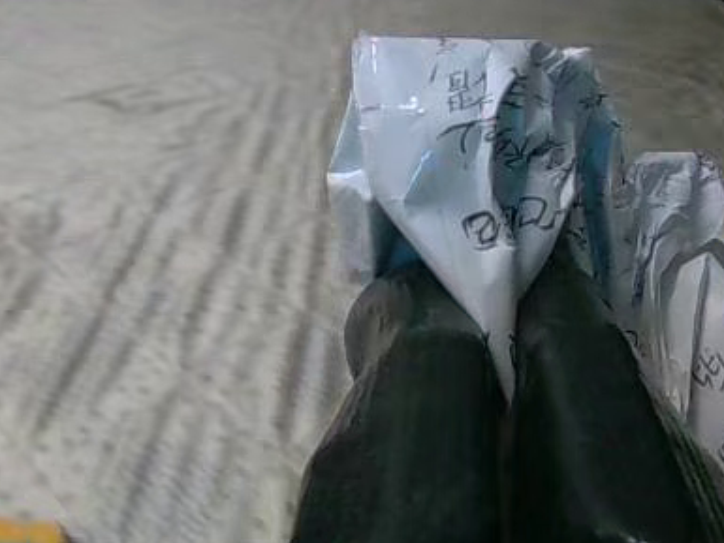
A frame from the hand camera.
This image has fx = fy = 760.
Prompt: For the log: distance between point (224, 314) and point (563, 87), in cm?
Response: around 47.0 cm

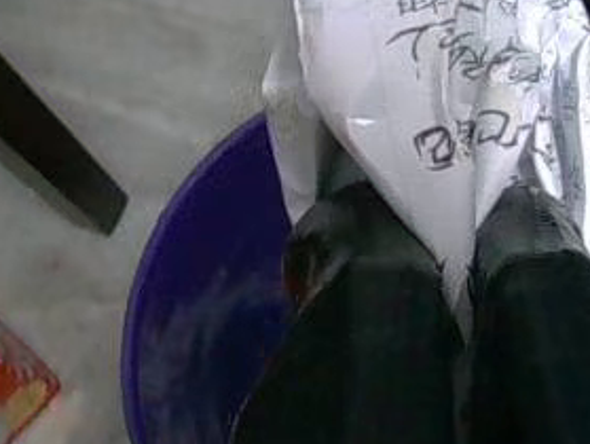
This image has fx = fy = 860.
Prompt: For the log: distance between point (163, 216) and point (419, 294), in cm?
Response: around 33.7 cm

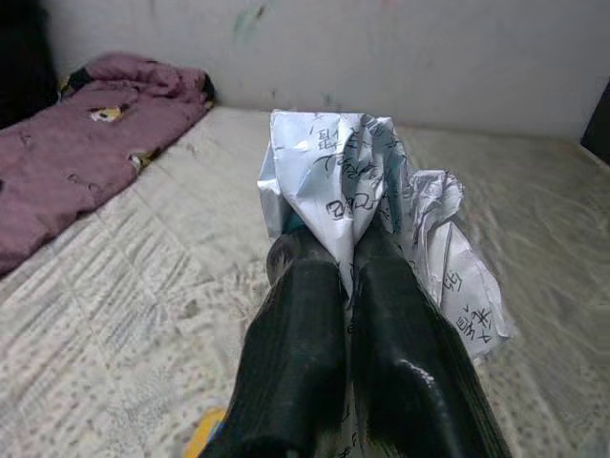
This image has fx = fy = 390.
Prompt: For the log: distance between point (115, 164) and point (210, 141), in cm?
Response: around 27.8 cm

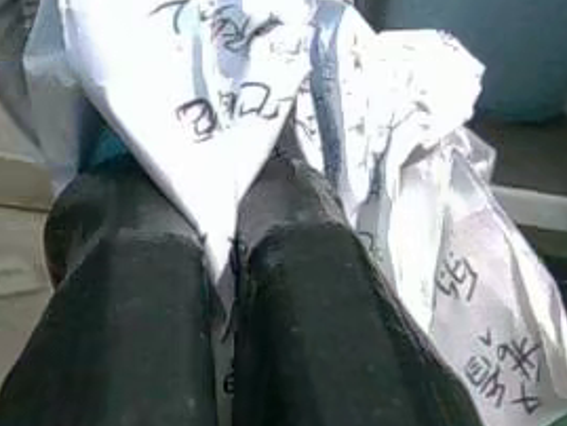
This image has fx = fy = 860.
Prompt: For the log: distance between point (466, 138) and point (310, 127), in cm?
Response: around 3.0 cm

